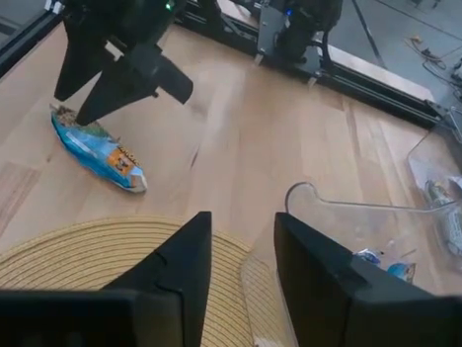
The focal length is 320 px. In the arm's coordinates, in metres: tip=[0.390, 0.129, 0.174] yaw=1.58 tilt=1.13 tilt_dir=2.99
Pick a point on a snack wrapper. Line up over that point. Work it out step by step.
Snack wrapper: at (99, 151)
Spot straight below the gripper: below the image
Error right in the image ~ -0.078 m
Error up in the image ~ 0.166 m
Image right, in the arm's axes = (cos(yaw), sin(yaw)) = (cos(1.58), sin(1.58)) = (-0.009, 1.000)
Image up, in the arm's axes = (-sin(yaw), cos(yaw)) = (-1.000, -0.009)
Move = error right * image right + error up * image up = -0.078 * (-0.009, 1.000) + 0.166 * (-1.000, -0.009) = (-0.165, -0.079) m
Goal = tip + move = (0.390, 0.129) + (-0.165, -0.079) = (0.225, 0.050) m
Distance to move = sqrt((-0.165)**2 + (-0.079)**2) = 0.183 m
Lined up already (within 0.02 m)? 0.183 >= 0.02, so no
